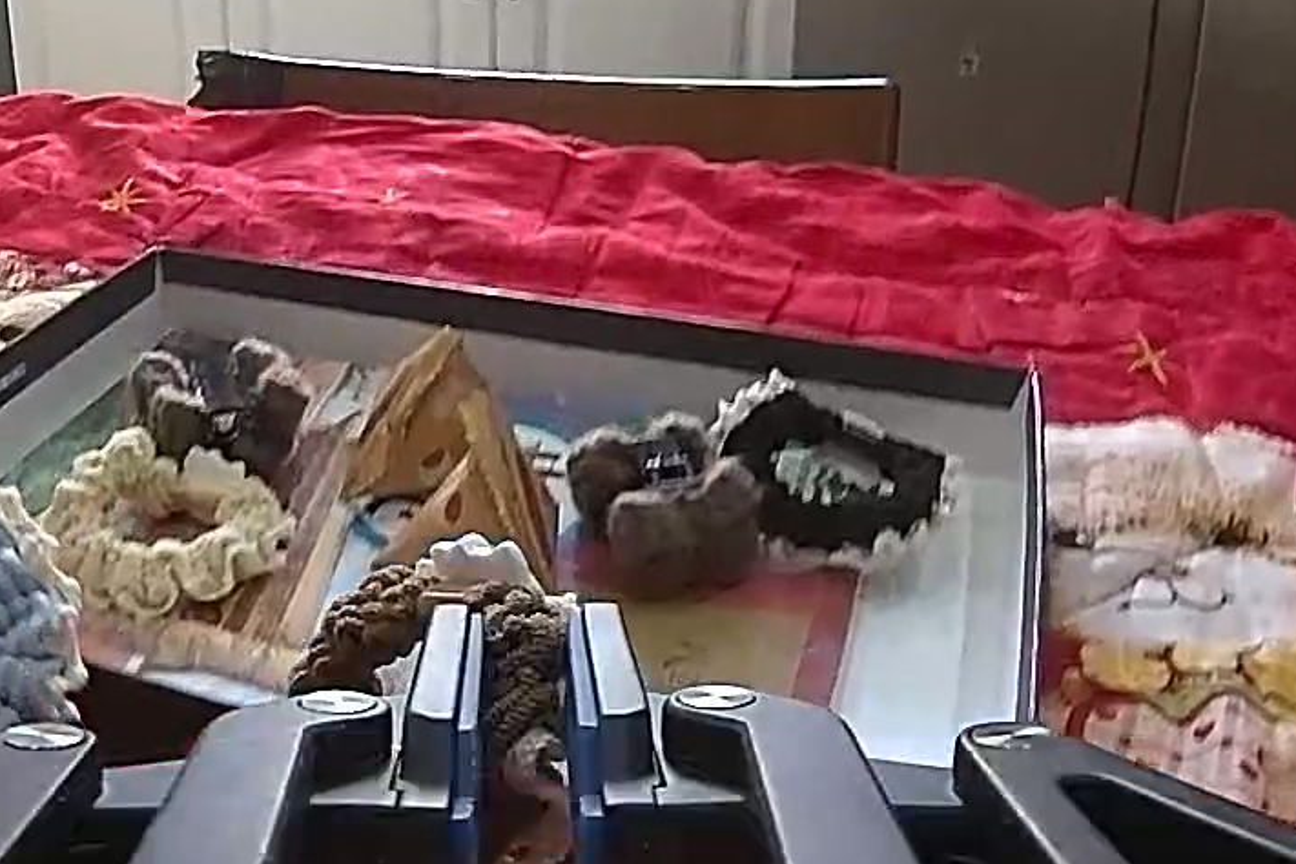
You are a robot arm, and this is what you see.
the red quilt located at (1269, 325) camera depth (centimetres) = 50.7
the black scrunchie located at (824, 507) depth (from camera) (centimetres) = 36.6
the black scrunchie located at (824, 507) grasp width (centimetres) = 6.5
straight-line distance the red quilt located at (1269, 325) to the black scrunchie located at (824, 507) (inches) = 10.7
